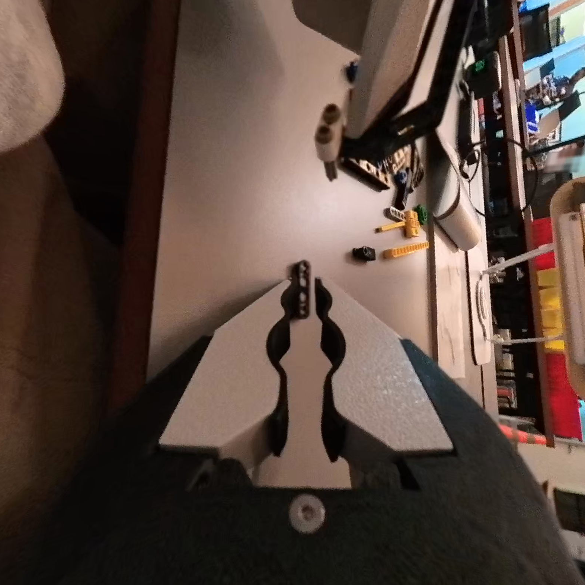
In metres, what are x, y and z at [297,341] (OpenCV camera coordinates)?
(0.004, 0.027, 0.157)

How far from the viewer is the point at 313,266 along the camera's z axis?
175mm

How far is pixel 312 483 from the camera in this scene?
15.3 centimetres

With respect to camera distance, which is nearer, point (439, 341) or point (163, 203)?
point (163, 203)

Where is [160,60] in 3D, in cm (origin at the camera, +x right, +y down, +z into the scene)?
(-5.1, -9.0, 12.4)

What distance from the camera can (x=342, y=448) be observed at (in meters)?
0.07

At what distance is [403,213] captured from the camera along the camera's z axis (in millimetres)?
287

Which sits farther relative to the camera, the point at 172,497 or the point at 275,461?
the point at 275,461

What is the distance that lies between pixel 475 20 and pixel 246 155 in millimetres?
778

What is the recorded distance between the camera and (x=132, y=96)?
0.13m

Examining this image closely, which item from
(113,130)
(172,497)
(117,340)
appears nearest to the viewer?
(172,497)

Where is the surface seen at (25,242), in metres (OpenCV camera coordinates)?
(-0.090, -0.017, 0.108)

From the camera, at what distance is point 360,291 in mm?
212

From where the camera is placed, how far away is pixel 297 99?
0.590ft

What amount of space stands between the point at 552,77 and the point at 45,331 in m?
7.11

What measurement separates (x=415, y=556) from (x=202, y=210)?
12.1 cm

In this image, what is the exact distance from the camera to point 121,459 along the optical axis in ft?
0.20

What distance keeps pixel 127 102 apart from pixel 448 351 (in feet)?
1.23

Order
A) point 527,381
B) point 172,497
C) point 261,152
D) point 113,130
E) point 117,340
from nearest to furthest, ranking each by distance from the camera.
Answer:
1. point 172,497
2. point 117,340
3. point 113,130
4. point 261,152
5. point 527,381

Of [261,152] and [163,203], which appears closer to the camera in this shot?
[163,203]

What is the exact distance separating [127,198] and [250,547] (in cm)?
12.6

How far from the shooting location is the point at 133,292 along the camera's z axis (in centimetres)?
10.6

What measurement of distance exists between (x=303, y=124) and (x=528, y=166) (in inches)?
146.78
